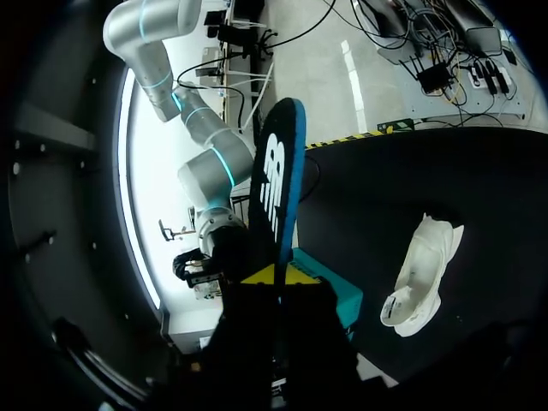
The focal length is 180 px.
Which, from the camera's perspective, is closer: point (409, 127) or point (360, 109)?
point (409, 127)

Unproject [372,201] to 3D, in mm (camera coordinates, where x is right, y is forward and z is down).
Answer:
(225, 391, -1)

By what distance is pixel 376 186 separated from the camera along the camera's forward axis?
0.373 meters

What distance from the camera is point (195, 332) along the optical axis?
7.533ft

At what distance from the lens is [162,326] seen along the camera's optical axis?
2.174m

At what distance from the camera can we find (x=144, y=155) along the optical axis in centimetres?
237.4

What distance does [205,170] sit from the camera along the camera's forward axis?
12.45 inches

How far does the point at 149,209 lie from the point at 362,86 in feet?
11.019

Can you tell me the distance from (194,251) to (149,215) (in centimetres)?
112.1

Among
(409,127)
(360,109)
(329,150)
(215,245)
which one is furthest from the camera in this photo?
(360,109)

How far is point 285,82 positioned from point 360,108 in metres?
1.398

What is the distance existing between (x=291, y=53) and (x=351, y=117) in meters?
1.429

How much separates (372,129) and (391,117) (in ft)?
0.641

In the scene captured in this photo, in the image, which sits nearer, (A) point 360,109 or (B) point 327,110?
(A) point 360,109

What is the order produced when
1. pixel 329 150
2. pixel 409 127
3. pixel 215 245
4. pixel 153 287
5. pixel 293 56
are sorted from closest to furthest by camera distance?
pixel 215 245
pixel 329 150
pixel 409 127
pixel 293 56
pixel 153 287

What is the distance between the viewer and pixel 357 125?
125.0 cm

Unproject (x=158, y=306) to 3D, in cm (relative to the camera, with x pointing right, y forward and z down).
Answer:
(-221.5, 239.1, 196.0)

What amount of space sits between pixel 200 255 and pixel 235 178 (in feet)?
8.119

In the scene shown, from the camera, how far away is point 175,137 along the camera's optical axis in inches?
99.96

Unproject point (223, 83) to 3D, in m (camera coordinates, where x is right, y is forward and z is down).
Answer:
(-0.858, 2.342, -1.890)

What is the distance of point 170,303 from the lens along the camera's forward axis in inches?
108.70

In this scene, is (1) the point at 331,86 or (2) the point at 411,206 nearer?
(2) the point at 411,206

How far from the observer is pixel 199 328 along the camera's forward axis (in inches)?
95.79
